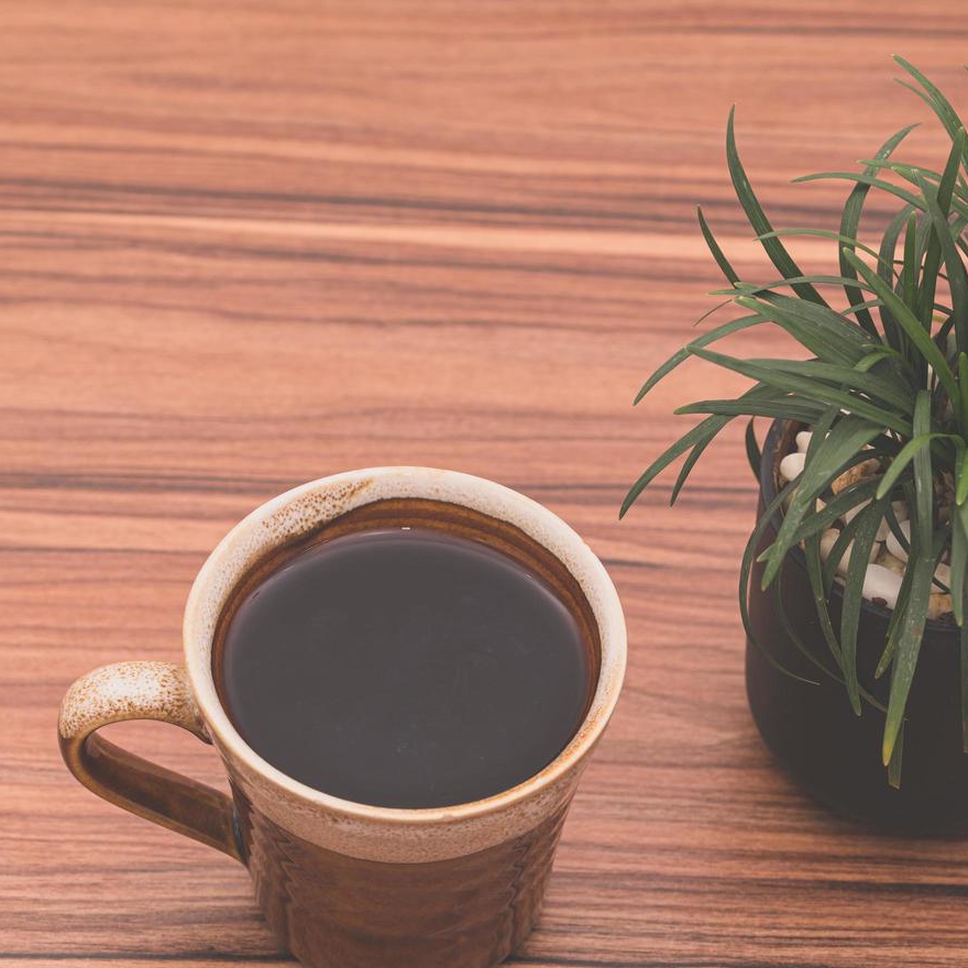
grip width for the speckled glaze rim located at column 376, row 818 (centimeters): 8.0
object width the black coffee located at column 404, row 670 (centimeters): 7.2
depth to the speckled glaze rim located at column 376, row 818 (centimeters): 50.8
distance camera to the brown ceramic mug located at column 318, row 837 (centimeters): 52.3
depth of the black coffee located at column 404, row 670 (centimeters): 54.4
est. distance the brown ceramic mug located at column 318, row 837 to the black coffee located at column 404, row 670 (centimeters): 4.0
